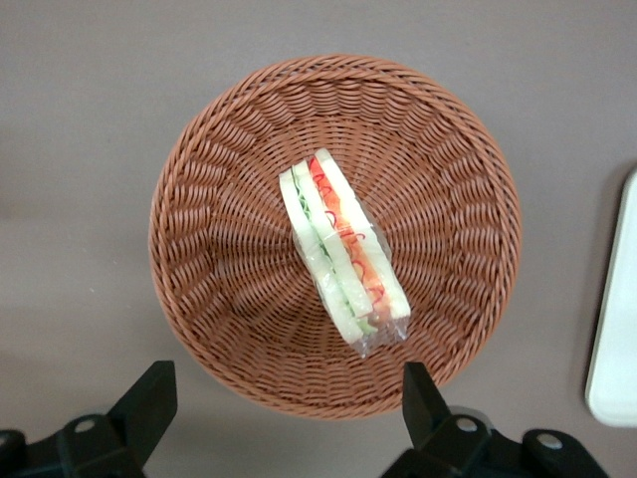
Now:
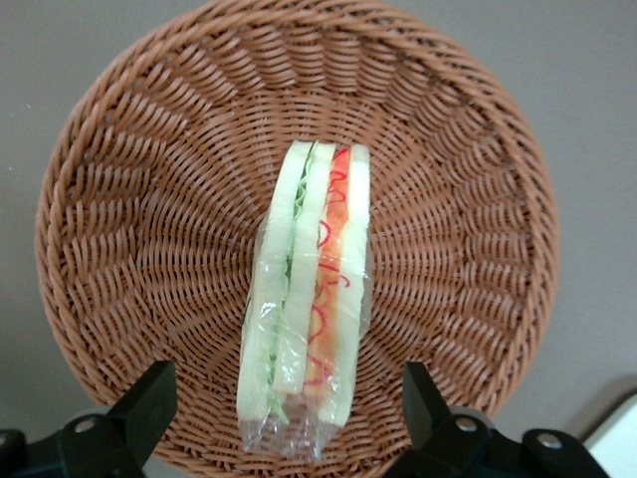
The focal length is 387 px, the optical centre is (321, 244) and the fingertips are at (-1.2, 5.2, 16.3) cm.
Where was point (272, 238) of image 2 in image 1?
[304, 240]
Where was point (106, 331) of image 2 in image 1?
[208, 324]
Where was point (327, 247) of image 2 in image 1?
[339, 223]
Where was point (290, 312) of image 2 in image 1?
[340, 272]
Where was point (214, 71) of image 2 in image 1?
[237, 131]
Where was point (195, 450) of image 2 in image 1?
[295, 398]
